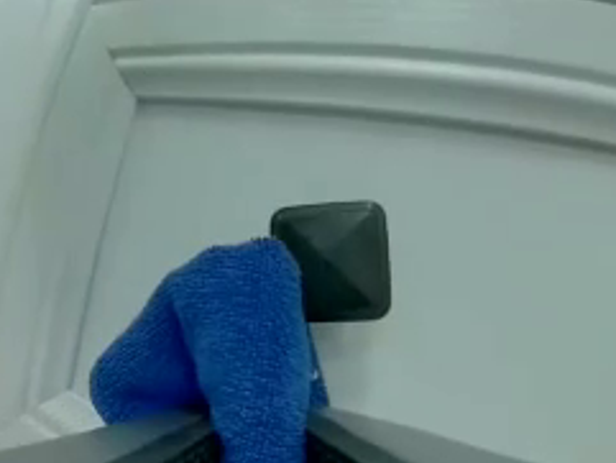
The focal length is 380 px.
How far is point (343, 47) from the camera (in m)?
0.119
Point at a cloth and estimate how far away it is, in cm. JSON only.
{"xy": [228, 402], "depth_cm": 8.7}
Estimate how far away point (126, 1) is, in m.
0.161
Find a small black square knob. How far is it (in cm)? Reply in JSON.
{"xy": [336, 259], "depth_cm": 9.4}
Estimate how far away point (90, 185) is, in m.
0.148
